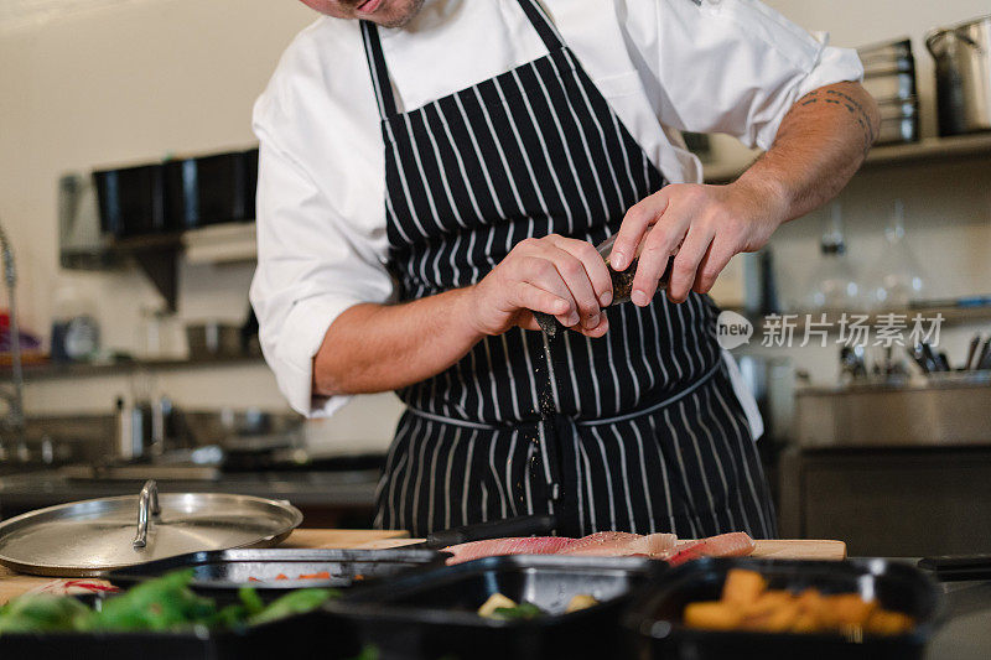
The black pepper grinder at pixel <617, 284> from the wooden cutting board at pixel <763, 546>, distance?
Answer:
It comes to 0.3 metres.
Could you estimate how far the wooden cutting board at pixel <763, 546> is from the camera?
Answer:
Looks like 1.5 metres.
